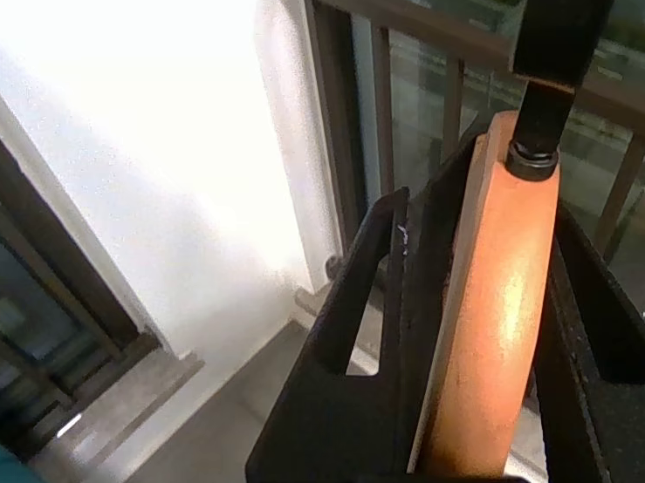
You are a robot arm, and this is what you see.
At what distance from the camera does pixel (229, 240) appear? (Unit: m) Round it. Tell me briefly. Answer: It's roughly 1.3 m from the lens.
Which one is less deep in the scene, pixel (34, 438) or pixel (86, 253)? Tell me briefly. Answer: That would be pixel (86, 253).
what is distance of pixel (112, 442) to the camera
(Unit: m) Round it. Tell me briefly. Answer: Its depth is about 1.4 m.
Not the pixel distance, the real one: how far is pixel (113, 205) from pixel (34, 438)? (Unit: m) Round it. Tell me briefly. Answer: roughly 0.7 m
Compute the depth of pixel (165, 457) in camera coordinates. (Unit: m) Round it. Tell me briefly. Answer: Close to 1.6 m.
